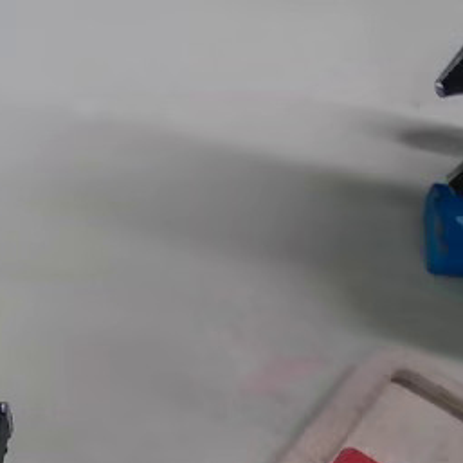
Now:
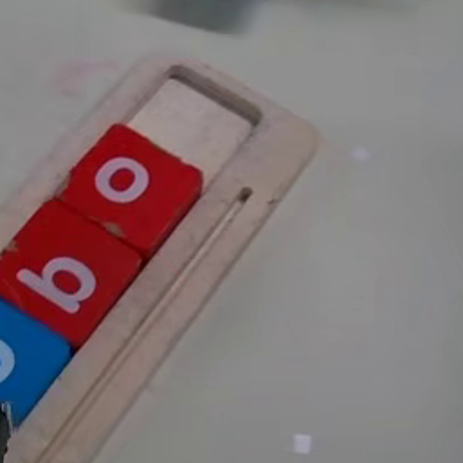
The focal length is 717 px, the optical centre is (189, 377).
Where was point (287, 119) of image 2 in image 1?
out of view
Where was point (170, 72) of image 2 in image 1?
[392, 376]
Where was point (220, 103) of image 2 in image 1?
[458, 417]
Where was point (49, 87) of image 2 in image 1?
[257, 391]
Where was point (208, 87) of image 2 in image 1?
[442, 397]
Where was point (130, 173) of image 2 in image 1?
out of view
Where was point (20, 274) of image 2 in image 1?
out of view
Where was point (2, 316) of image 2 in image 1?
out of view
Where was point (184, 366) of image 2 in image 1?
out of view
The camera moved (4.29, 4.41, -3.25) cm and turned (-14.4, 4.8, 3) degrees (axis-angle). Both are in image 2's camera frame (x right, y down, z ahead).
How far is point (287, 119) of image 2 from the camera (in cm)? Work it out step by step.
Same point in image 1: out of view, so can't triangulate
Depth ≈ 21.5 cm
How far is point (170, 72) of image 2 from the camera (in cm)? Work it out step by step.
Same point in image 1: (392, 376)
Lens distortion: small
With the camera's turn undone = (392, 376) rotated by (14.4, -4.8, -3) degrees = (329, 184)
Shift in x = 329 − 170 = 159 px
Pixels from centre = 329 − 189 = 140 px
Depth = (focal length × move right − pixels from centre × move ahead) ÷ shift = (717 × 4.29 − 140 × (-3.25)) ÷ 159 = (3075.93 − (-455)) ÷ 159 = 3530.93 ÷ 159 = 22.2 cm
